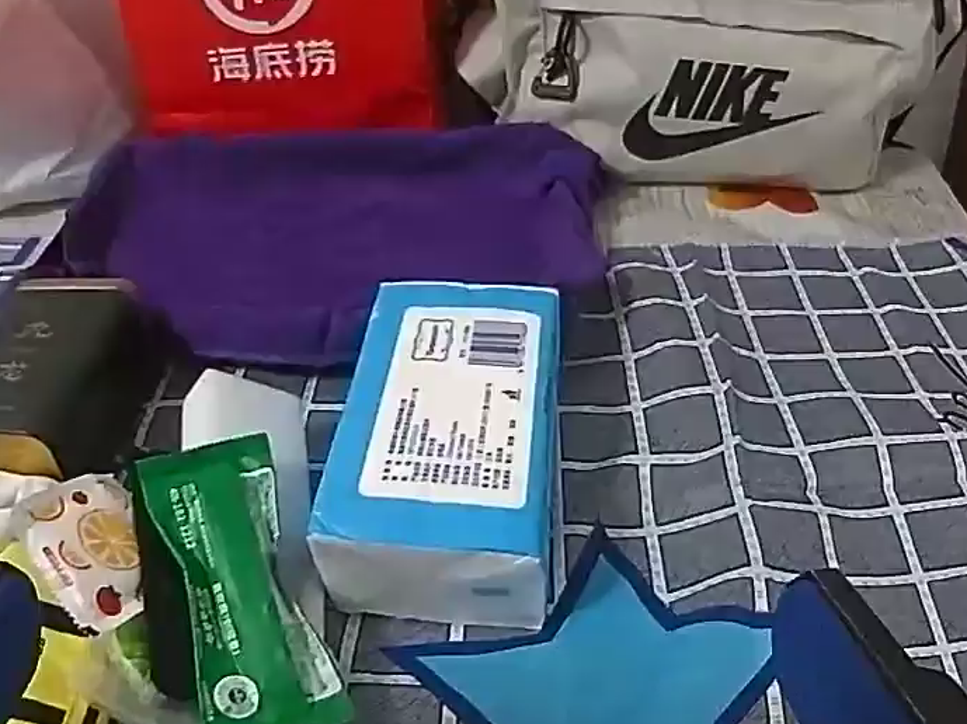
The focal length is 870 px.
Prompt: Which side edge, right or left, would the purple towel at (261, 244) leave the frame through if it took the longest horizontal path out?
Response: Right

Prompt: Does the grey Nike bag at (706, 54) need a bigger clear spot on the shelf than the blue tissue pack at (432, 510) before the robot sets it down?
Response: Yes

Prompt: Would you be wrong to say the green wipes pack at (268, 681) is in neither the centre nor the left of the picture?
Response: Yes

